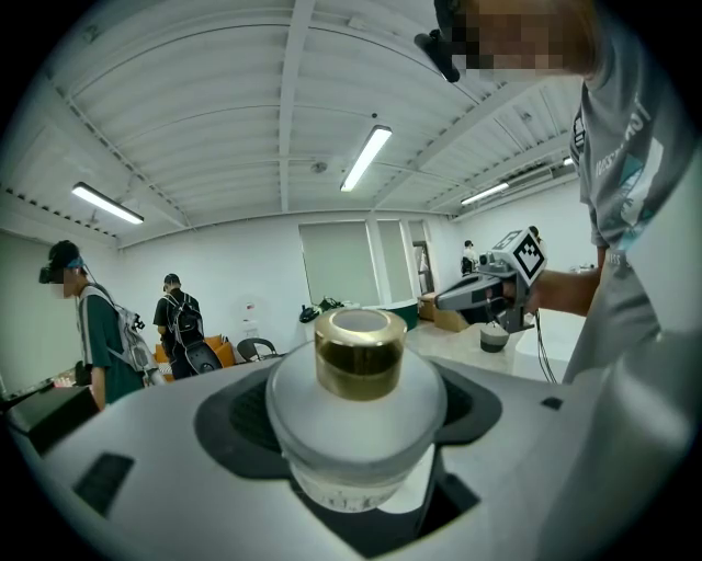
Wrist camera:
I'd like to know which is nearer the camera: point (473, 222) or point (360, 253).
point (360, 253)
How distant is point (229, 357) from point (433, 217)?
572 cm
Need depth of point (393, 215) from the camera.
384 cm
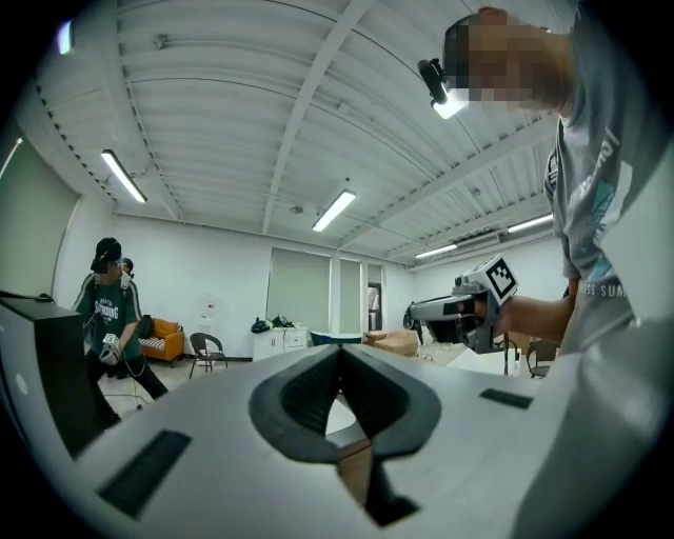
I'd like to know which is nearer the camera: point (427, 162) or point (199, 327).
point (427, 162)
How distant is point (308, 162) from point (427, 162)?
141 cm
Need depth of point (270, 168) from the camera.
171 cm
